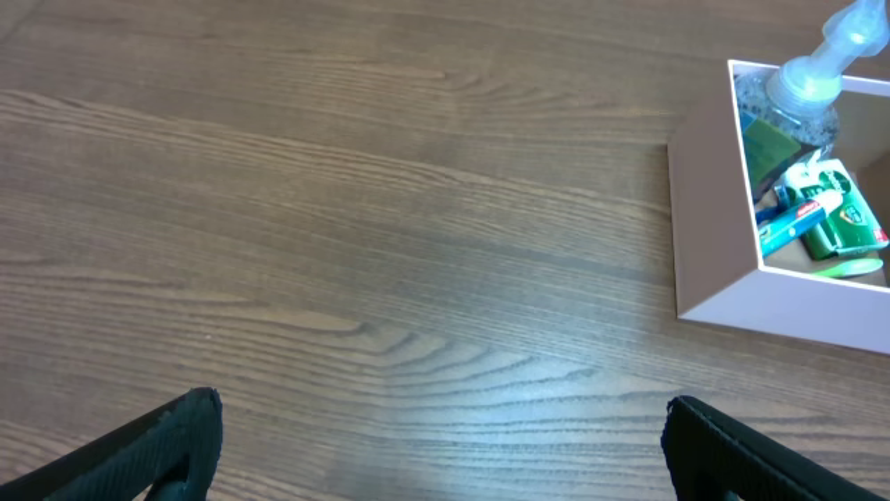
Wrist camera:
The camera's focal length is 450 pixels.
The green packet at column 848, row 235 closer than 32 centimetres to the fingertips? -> Nope.
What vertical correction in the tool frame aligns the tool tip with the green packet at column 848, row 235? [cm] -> Down: 8.1 centimetres.
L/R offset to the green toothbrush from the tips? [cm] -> Right: 34.1 centimetres.
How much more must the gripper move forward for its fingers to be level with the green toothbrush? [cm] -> 26.1 centimetres.
